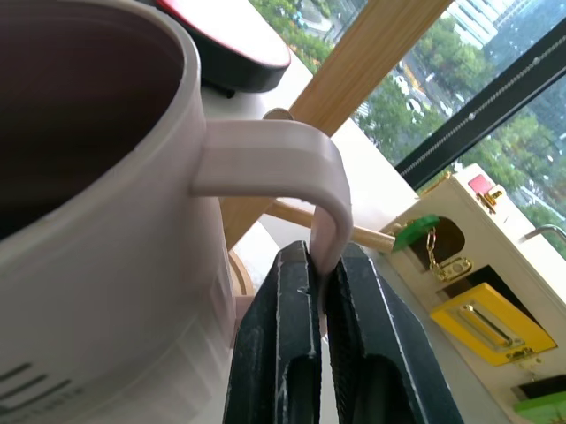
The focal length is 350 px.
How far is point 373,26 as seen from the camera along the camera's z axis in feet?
0.39

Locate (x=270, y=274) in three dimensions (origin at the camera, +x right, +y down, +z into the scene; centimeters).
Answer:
(-0.2, 1.4, 7.9)

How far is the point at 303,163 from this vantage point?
0.216 feet

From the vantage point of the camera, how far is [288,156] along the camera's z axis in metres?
0.07

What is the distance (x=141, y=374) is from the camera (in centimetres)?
8.1

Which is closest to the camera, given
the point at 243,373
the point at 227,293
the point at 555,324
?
the point at 243,373

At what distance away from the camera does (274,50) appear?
1.383ft

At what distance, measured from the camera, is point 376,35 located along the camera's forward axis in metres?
0.12

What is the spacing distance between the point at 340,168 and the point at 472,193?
0.31 meters

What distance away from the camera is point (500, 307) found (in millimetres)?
315

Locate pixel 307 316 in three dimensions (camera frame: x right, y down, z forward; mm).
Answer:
(5, 19, 64)

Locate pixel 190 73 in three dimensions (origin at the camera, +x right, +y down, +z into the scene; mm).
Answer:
(-17, -26, 67)

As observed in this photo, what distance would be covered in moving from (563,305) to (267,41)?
0.41m

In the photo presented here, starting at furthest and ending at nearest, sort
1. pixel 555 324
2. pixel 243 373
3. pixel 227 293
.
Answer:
pixel 555 324 → pixel 227 293 → pixel 243 373

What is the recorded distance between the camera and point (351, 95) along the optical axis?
0.13 m

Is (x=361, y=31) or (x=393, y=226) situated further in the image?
(x=393, y=226)

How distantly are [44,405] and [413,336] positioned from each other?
0.07m

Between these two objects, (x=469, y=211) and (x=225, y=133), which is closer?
(x=225, y=133)

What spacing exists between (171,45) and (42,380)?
72 millimetres

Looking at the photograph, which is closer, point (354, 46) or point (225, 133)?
point (225, 133)

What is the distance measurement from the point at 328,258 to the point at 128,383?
54 millimetres

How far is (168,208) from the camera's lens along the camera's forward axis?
61mm

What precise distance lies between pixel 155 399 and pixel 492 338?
34.4cm
